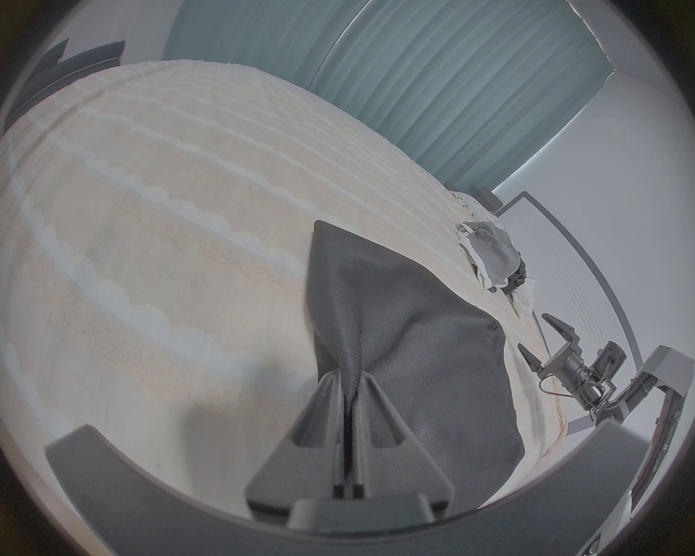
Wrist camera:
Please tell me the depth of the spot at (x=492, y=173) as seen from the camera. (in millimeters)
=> 1253 millimeters, roughly.
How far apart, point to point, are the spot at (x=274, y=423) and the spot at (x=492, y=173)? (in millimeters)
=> That's roughly 2020 millimeters.
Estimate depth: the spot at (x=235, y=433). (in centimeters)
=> Close to 6 centimeters.
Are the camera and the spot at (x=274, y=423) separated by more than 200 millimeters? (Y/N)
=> N
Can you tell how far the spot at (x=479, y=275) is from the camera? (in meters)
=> Its depth is about 0.39 meters.
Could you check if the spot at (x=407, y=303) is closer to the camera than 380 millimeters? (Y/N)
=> Y
